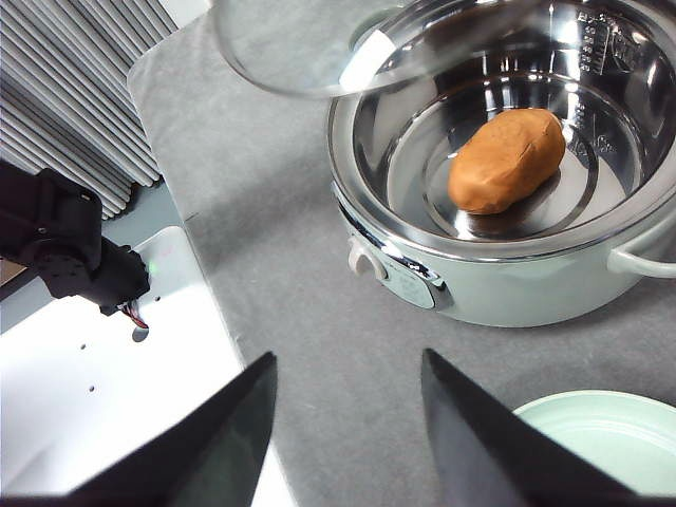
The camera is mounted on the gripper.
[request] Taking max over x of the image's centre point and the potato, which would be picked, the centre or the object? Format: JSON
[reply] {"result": "the object"}
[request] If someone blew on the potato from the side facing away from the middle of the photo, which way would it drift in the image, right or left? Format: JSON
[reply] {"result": "left"}
